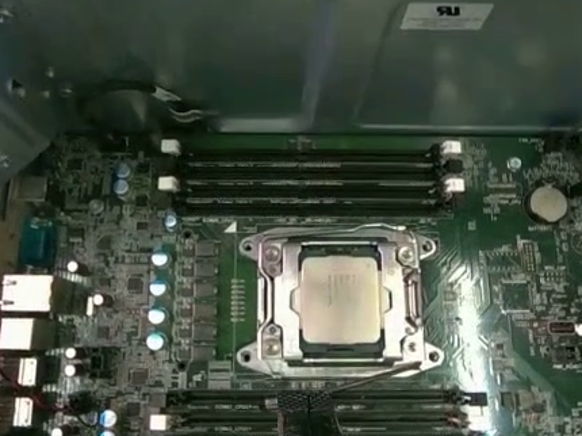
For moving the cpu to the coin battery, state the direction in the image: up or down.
Up.
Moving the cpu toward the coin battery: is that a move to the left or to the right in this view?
Right.
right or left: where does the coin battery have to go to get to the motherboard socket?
Left.
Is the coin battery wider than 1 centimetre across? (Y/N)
Y.
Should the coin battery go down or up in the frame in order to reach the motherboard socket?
Down.
